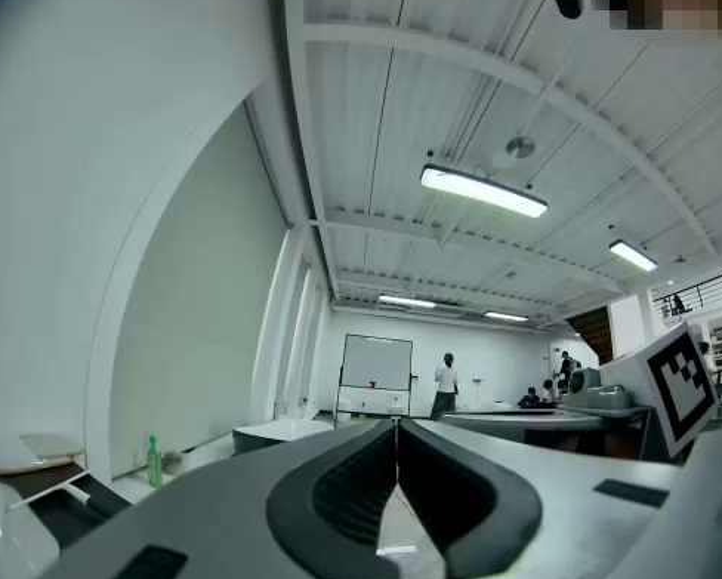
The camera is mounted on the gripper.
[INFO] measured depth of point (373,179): 2.274 metres
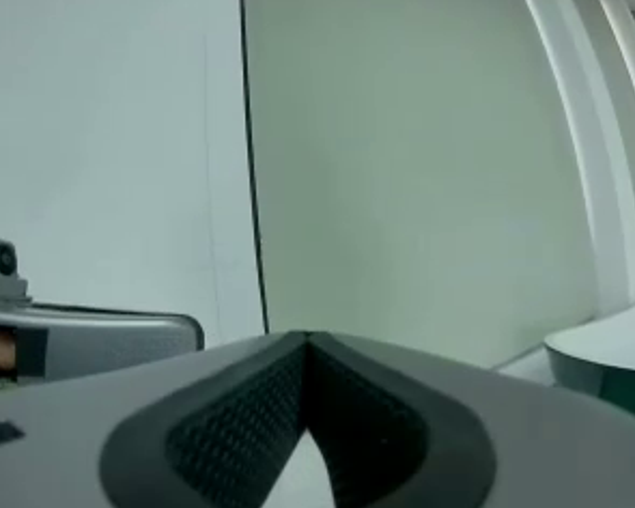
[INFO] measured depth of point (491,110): 1.189 metres
